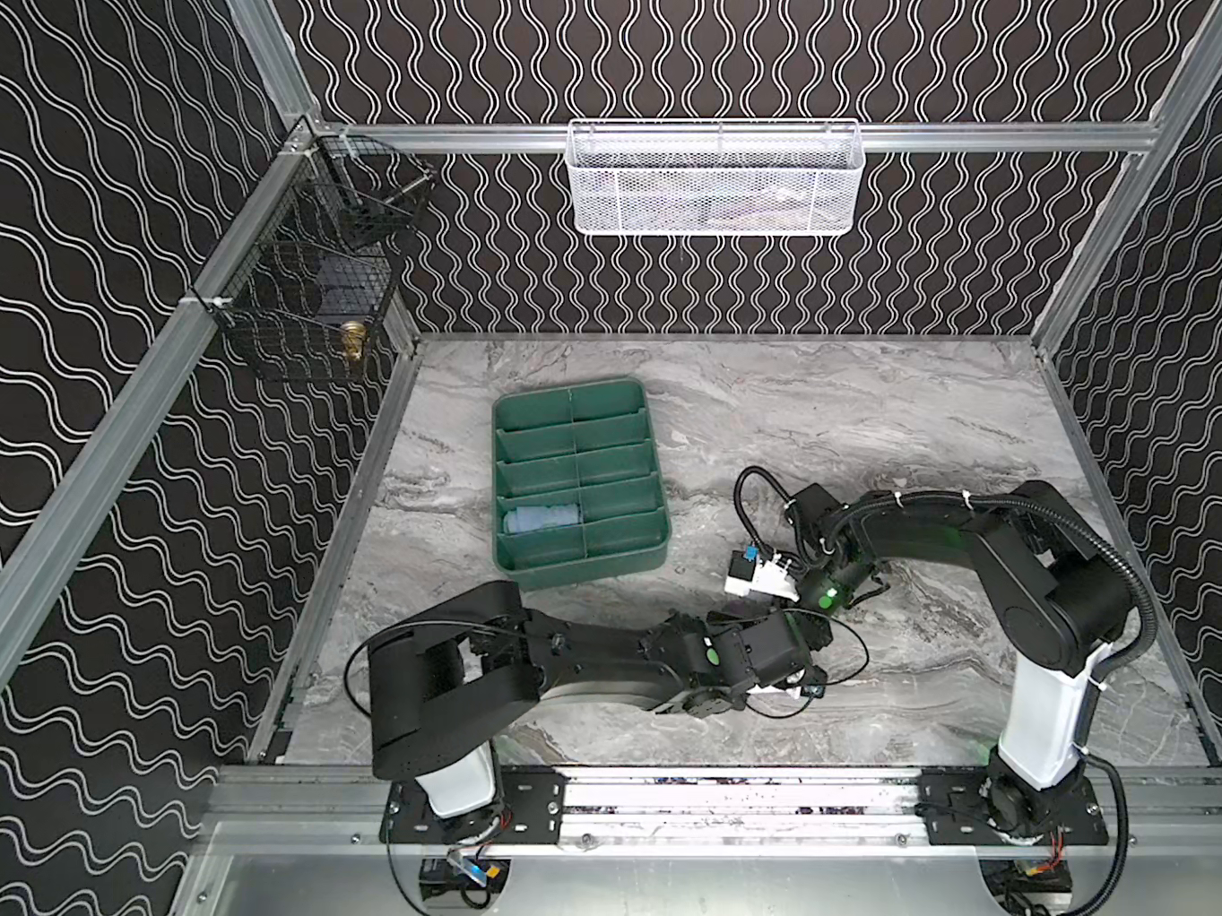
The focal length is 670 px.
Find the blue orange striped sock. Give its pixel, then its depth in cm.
(534, 515), 94.7 cm
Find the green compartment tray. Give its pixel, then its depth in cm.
(590, 445), 102.4 cm
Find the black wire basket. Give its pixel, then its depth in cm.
(314, 280), 93.9 cm
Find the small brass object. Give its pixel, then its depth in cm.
(351, 332), 83.1 cm
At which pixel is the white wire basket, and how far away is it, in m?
(729, 178), 1.040 m
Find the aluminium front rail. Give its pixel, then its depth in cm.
(654, 815), 76.7 cm
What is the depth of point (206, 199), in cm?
76.0
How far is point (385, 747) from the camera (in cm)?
44.2
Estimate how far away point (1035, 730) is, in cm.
60.8
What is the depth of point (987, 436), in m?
1.10
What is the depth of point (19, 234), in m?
0.53
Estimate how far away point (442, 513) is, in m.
1.00
